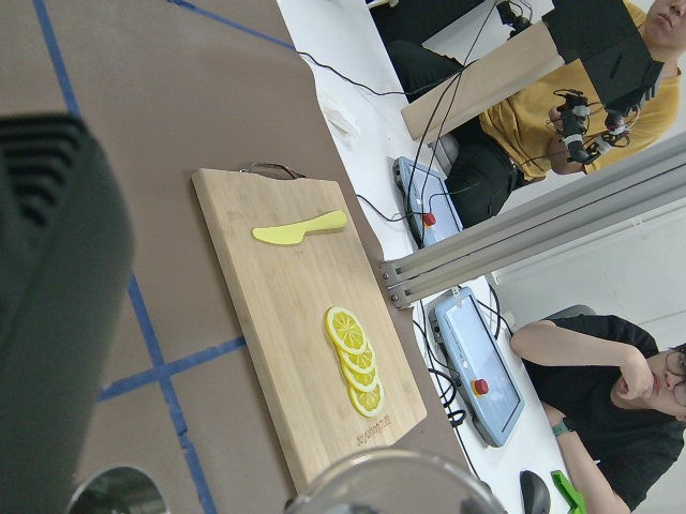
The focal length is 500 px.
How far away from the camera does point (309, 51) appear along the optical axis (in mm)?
1041

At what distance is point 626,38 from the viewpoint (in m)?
1.04

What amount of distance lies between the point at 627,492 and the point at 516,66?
108.6 centimetres

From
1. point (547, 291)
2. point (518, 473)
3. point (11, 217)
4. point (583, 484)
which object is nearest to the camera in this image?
point (11, 217)

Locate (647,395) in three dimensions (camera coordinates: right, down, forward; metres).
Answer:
(0.737, 0.341, 1.200)

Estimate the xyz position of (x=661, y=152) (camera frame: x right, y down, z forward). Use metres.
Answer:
(0.327, -0.106, 0.509)

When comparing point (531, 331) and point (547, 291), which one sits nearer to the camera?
point (531, 331)

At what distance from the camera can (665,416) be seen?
4.153ft

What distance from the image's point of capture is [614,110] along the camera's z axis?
43.22 inches

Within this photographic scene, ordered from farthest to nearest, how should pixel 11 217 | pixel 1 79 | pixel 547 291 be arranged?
pixel 547 291, pixel 1 79, pixel 11 217

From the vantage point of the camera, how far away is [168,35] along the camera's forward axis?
0.55 m

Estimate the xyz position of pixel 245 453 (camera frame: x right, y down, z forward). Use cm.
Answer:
(-8.3, 16.7, 41.6)

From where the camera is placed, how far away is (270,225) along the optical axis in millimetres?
529

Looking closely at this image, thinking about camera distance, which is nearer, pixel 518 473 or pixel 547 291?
pixel 518 473

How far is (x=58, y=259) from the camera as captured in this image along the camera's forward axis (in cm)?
7.3

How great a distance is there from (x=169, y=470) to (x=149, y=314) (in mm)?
119

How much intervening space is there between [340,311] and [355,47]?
2.978ft

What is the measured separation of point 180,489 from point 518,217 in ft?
1.49

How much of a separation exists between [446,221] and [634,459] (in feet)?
2.57

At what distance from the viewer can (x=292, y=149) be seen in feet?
2.14

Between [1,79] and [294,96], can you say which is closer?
[1,79]

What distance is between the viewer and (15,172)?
0.07 metres

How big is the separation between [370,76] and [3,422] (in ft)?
4.25
